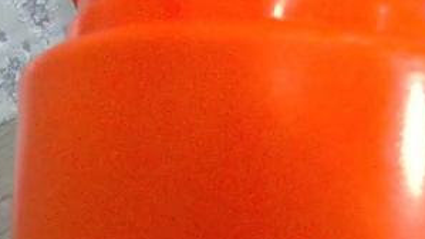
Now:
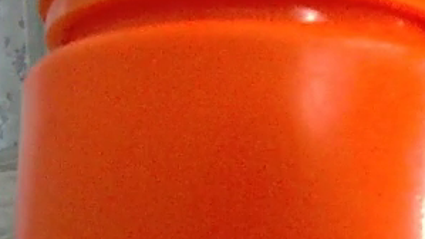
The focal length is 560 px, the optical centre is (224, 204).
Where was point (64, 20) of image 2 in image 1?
moved
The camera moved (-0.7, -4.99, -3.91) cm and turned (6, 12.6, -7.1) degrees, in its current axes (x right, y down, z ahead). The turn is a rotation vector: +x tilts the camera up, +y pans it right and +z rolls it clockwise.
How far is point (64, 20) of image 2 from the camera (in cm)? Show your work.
Same point in image 1: it moved, so can't triangulate
Estimated depth: about 5.8 cm
